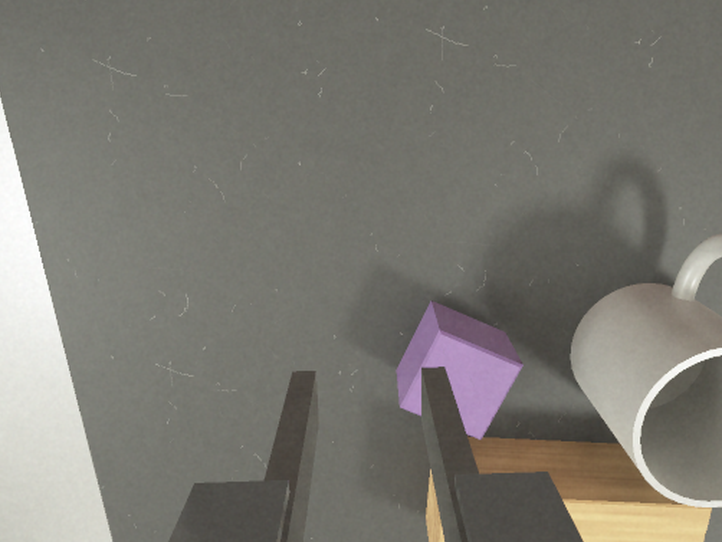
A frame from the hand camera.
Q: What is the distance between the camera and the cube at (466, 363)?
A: 276 millimetres.
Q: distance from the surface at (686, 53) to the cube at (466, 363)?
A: 172 millimetres.
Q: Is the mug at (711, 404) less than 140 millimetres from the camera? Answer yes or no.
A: No.
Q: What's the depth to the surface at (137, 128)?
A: 291 millimetres.
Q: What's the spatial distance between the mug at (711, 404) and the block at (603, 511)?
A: 77 millimetres.
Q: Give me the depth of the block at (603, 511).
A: 284 millimetres.
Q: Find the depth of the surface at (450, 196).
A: 297 millimetres.
